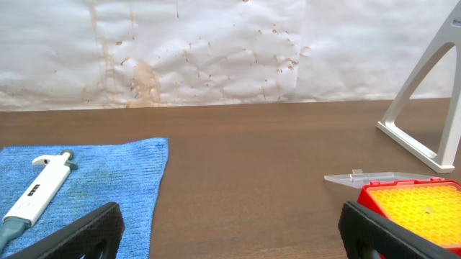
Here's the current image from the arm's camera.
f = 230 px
**How much further along its pointing direction must the tool tip go to reach the level of the cloth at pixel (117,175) (millimeters)? Roughly is fine.**
~213 mm.

**Does the cloth lie left or right of the jaws?**
Left.

